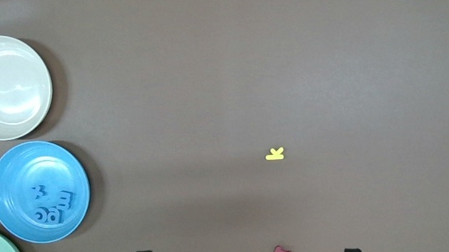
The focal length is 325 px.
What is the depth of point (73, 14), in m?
0.625
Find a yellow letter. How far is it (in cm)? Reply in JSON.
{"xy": [275, 155], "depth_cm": 60.9}
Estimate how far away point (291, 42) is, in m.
0.600
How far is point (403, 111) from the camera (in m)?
0.593
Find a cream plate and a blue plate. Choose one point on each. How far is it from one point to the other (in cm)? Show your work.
Cream plate: pixel (21, 86), depth ≈ 63.3 cm
Blue plate: pixel (33, 165), depth ≈ 63.9 cm
Difference in the image plane ≈ 16.1 cm
Depth difference = 63.9 - 63.3 = 0.6 cm
Straight-line distance = √(difference in the image plane² + depth difference²) = √(16.1² + 0.6²) = 16.1 cm
